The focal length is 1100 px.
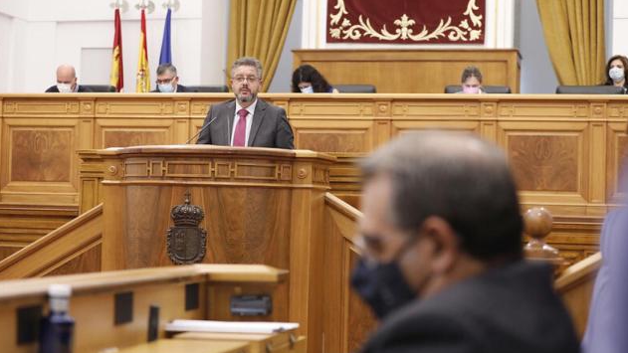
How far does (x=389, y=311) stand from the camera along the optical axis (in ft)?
4.95

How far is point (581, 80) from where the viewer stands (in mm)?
12353

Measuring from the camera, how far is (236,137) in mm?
6504

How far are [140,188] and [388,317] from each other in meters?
4.19

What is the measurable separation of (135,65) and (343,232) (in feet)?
24.8

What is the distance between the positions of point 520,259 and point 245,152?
13.2ft

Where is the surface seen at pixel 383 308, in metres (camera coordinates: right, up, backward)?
(0.10, -0.18, -1.52)

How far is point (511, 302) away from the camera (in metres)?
1.38

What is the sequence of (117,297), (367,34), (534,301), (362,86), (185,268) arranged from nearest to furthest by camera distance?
1. (534,301)
2. (117,297)
3. (185,268)
4. (362,86)
5. (367,34)

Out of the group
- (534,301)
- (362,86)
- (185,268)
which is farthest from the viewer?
(362,86)

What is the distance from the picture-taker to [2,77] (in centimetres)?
1312

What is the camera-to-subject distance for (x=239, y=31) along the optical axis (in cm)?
1348

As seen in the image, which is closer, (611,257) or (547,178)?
(611,257)

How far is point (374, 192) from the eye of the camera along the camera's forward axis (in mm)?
1473

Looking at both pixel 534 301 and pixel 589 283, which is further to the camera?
pixel 589 283

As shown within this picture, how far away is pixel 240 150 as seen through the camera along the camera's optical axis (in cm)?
546

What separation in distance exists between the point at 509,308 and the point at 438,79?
10590mm

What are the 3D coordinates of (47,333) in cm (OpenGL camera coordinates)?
(-63, -37, -260)

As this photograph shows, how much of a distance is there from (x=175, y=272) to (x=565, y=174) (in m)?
5.11

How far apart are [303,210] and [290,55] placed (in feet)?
29.1

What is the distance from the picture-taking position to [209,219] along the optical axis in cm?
540

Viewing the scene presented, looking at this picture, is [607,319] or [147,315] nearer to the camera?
[607,319]

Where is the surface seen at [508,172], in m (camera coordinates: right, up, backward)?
(0.25, 0.01, -1.44)
